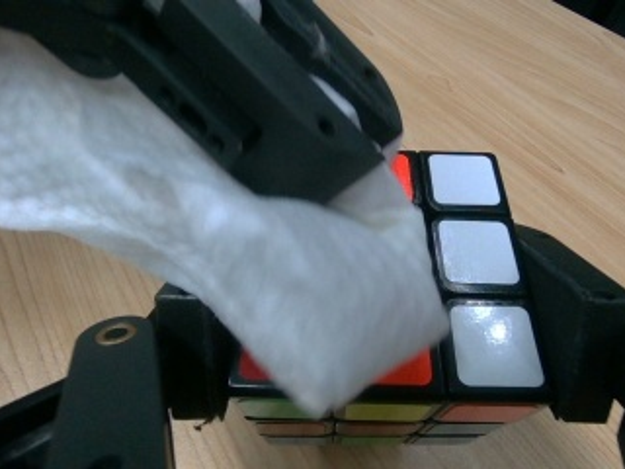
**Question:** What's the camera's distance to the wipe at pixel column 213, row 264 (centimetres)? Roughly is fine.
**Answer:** 7 cm

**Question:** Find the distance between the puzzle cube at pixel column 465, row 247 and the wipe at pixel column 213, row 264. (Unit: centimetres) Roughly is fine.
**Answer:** 5 cm

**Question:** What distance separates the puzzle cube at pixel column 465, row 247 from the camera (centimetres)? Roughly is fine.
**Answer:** 8 cm

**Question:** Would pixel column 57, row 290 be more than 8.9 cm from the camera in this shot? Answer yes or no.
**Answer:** yes

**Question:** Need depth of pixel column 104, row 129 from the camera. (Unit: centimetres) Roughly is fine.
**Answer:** 7 cm

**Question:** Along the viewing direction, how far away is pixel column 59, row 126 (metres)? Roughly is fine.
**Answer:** 0.07 m

